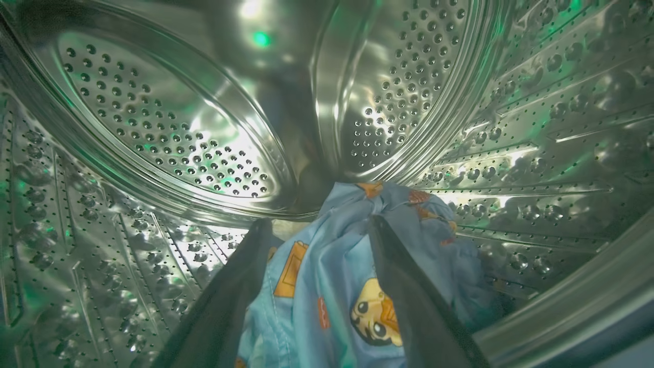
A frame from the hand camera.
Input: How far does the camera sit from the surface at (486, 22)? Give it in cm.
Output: 25.9
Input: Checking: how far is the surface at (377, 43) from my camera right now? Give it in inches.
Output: 11.0
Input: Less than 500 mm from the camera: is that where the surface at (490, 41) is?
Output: Yes.
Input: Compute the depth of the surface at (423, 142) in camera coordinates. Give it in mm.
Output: 328
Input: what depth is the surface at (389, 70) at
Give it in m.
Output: 0.296
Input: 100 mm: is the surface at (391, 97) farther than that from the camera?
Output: Yes.
